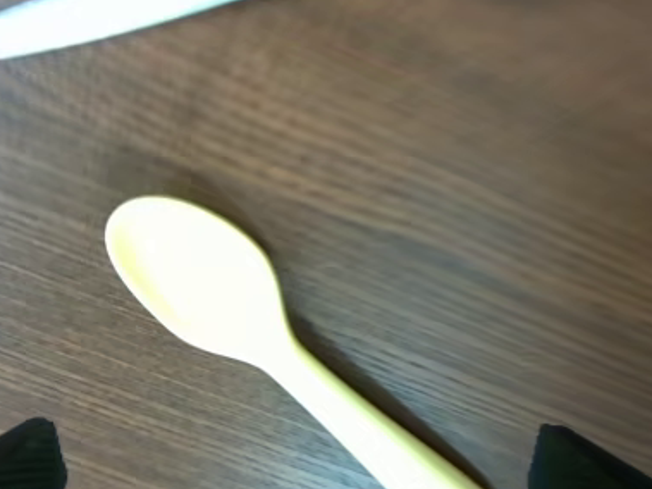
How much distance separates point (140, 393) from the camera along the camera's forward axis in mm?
161

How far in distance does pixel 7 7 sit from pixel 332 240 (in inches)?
3.96

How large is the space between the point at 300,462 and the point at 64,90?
5.02 inches

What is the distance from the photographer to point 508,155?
158 mm

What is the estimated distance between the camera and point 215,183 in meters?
0.148

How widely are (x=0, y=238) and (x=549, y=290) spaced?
15.7cm

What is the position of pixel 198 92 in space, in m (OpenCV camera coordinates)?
(-0.033, -0.039, 0.142)

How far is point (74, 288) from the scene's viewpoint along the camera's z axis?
150mm

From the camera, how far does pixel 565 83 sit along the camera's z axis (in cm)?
15.5

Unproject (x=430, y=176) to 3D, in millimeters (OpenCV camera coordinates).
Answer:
(29, -19, 156)

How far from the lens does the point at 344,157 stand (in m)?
0.152

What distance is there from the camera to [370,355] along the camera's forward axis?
0.168m

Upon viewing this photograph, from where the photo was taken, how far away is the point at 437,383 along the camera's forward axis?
0.571ft

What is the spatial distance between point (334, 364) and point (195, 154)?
0.073 metres

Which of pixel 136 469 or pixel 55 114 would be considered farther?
pixel 136 469

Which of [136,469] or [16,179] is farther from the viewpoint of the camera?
[136,469]

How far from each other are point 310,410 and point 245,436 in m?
0.023

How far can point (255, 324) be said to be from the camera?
151 mm

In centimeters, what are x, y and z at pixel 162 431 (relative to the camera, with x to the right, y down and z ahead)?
(-4.9, 5.6, 16.5)

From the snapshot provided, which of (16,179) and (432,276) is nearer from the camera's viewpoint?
(16,179)
